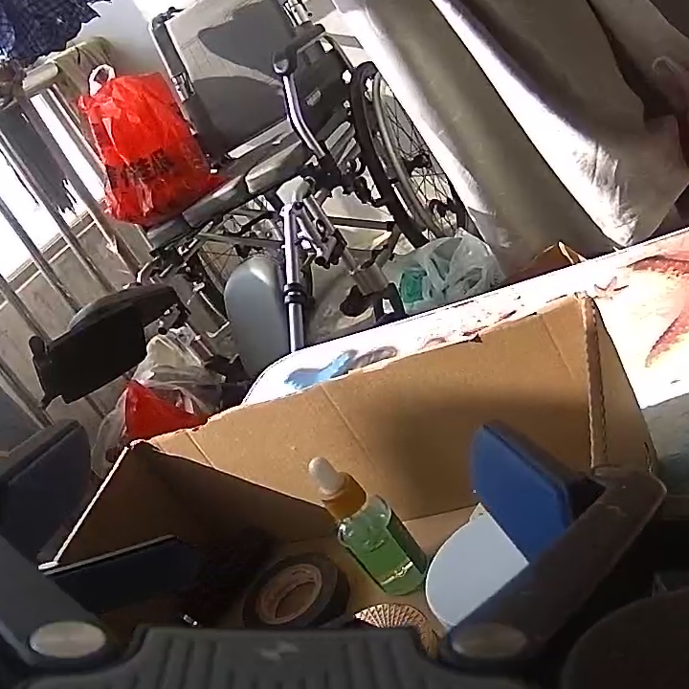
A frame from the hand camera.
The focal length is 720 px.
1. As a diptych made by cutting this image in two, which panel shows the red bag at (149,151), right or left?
left
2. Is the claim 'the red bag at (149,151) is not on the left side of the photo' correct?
no
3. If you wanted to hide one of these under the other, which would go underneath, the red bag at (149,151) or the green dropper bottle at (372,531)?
the green dropper bottle
